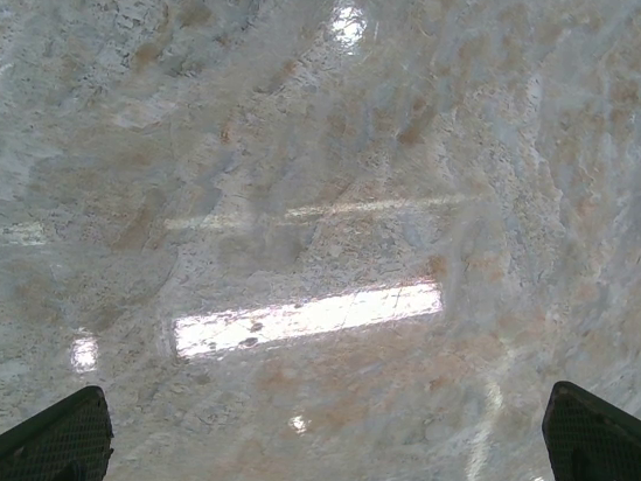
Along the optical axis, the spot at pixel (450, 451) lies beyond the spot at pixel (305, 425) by 4.3 centimeters.
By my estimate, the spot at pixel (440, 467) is 24.4 centimeters from the camera.
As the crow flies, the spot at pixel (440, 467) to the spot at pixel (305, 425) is 9.6 centimeters.
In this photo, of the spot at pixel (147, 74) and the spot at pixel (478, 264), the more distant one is the spot at pixel (478, 264).
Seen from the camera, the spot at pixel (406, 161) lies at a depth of 16.5 centimeters.
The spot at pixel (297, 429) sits 19.7 centimeters from the camera.
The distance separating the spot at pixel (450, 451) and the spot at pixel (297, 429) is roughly 9.6 centimeters.
